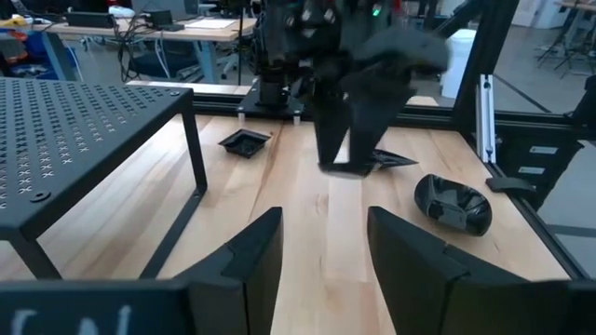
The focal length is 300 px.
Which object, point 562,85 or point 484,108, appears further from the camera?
point 562,85

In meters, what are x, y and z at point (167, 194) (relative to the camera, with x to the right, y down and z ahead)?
(-0.173, 0.031, 0.391)

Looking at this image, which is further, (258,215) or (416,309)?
(258,215)

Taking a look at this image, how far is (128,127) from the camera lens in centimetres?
24.4

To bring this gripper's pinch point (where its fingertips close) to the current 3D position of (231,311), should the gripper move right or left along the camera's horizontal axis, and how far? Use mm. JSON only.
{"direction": "left", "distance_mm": 22}

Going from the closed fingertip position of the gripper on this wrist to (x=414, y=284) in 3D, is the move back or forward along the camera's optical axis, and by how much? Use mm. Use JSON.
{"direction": "back", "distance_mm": 38}

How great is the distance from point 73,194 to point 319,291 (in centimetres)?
20.8

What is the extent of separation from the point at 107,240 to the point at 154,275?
82 millimetres

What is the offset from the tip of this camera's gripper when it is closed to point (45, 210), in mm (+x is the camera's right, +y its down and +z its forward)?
(-149, 3, 53)

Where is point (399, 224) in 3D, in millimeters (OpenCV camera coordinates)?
(29, 16, 88)

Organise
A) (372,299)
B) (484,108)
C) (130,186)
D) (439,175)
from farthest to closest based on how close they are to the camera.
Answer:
(484,108) > (439,175) > (130,186) > (372,299)

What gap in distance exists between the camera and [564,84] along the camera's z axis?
3.40m

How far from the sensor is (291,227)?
1.139 feet

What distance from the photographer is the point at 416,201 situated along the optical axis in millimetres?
362

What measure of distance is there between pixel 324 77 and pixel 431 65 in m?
0.10

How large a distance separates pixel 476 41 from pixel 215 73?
2360 mm

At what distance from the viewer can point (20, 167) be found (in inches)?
7.57

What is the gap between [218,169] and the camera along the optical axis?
44.2cm

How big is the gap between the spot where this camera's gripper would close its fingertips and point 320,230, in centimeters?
24.0

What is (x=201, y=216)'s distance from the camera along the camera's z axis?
1.177ft

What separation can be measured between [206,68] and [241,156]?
223.6cm

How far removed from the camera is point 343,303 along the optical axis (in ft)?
0.88

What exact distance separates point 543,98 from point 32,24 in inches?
166.73

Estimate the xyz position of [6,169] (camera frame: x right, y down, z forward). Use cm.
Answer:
(-18.7, 0.0, 19.0)

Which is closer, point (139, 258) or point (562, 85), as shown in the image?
point (139, 258)

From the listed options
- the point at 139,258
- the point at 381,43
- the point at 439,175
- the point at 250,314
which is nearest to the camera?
the point at 250,314

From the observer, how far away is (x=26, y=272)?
286mm
